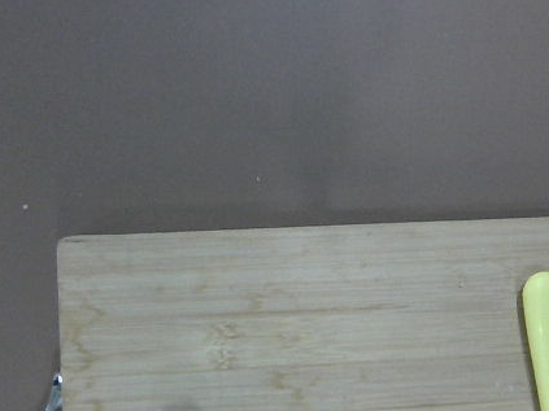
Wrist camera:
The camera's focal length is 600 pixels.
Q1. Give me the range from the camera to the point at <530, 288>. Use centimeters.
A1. 27.5 centimeters, roughly.

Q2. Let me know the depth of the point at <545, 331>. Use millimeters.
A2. Depth: 274 millimeters.

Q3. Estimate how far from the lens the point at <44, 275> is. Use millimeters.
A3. Approximately 291 millimeters.

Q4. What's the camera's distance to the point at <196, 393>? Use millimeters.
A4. Depth: 280 millimeters.

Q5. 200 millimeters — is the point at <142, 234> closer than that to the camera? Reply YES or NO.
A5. NO.

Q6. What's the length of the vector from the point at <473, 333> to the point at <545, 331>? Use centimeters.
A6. ~3.3 centimeters

